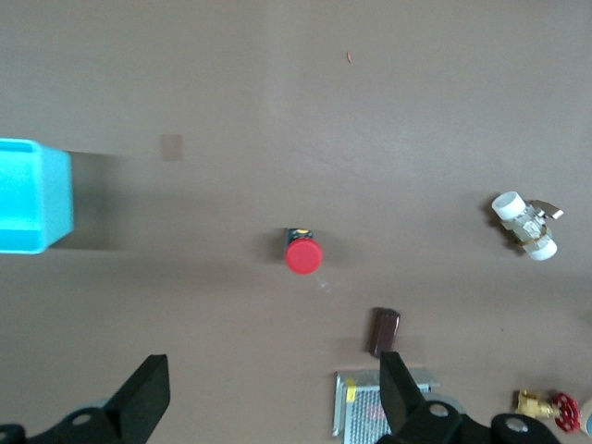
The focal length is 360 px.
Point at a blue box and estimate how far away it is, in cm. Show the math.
Position in the image: (42, 194)
Edge pixels: (36, 252), (37, 142)
Size in the image = √((37 − 36)² + (252 − 142)²) = 110 px
Physical size ≈ 10.7 cm
Distance from the camera = focal length × physical size ÷ size in the image = 360 × 10.7 ÷ 110 = 35.0 cm
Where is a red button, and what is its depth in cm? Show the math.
Position in the image: (302, 252)
Edge pixels: (285, 255), (322, 255)
Size in the image = 322 − 285 = 37 px
Physical size ≈ 3.9 cm
Distance from the camera = focal length × physical size ÷ size in the image = 360 × 3.9 ÷ 37 = 37.9 cm
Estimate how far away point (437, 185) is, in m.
0.454
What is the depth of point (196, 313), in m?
0.446
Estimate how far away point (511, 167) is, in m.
0.461
